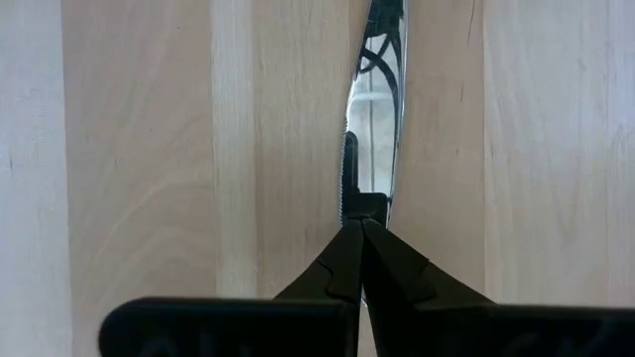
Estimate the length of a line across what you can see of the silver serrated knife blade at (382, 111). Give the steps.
True size ≈ 1.8 cm
Endpoints: (346, 108), (403, 113)
Size in the image = √((403 − 346)² + (113 − 108)²) = 57 px
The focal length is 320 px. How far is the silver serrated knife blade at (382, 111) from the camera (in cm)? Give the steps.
Distance from the camera = focal length × true size / size in the image = 320 × 1.8 / 57 = 10.1 cm
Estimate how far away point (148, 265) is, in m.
0.094
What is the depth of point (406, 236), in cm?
10.1
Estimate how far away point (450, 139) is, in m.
0.100
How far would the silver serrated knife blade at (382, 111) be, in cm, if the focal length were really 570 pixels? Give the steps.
Distance from the camera = focal length × true size / size in the image = 570 × 1.8 / 57 = 18.0 cm
